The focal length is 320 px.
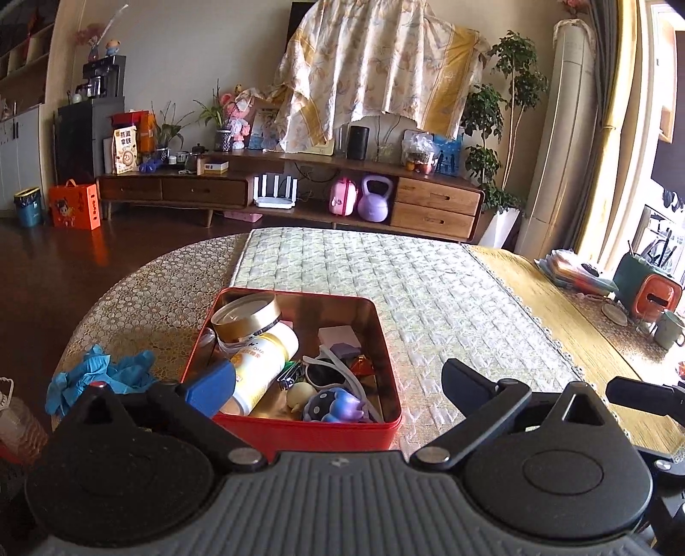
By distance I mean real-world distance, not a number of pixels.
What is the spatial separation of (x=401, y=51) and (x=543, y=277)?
156.5cm

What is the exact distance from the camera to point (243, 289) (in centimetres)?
35.9

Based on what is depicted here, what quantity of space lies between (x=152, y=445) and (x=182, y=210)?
7.559ft

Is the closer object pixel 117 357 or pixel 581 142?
pixel 117 357

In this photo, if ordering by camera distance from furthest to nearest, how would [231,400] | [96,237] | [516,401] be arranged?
[96,237] > [231,400] > [516,401]

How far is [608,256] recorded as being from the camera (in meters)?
1.436

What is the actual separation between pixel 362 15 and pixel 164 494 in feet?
6.902

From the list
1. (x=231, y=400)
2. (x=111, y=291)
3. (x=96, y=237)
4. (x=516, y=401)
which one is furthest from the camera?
(x=96, y=237)

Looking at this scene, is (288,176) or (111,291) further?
(288,176)

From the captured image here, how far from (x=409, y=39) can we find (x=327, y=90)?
0.592 meters

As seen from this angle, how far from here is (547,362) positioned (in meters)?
0.397

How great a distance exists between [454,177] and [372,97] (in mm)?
716

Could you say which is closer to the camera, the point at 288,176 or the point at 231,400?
the point at 231,400

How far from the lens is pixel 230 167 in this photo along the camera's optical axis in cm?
177.1

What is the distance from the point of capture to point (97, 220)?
169.2 cm

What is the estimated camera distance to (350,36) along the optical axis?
1461mm

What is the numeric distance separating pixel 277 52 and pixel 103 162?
4.525 ft

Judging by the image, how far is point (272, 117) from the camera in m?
1.771

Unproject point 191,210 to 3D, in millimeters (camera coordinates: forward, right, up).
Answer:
(2049, -1036, 525)

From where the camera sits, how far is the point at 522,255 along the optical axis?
1842mm

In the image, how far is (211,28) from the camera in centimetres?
145.5

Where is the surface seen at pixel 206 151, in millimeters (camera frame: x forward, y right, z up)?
(1781, -839, 845)

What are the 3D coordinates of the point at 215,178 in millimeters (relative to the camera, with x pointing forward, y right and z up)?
(1673, -707, 608)
